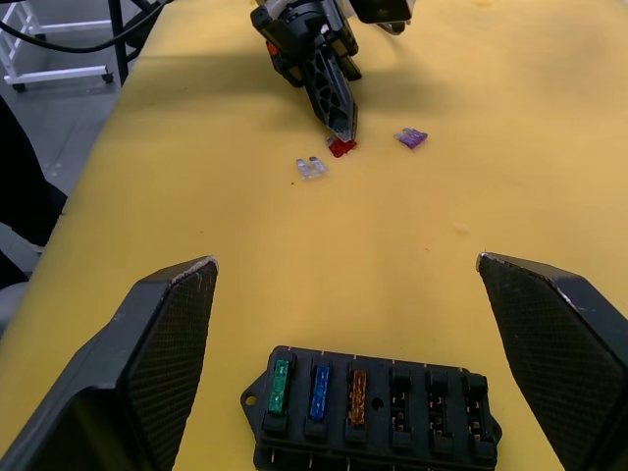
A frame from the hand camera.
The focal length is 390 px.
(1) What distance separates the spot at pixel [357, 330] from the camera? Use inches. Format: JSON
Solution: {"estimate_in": 7.6}
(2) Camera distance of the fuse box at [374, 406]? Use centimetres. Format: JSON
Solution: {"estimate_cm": 15.2}
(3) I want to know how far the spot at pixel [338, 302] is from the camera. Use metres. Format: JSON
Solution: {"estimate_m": 0.202}
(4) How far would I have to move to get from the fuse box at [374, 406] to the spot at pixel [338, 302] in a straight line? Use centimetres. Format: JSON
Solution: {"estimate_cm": 6.1}
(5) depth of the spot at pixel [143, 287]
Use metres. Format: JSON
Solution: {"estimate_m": 0.073}
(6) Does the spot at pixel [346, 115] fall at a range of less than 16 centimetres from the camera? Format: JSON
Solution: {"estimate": false}
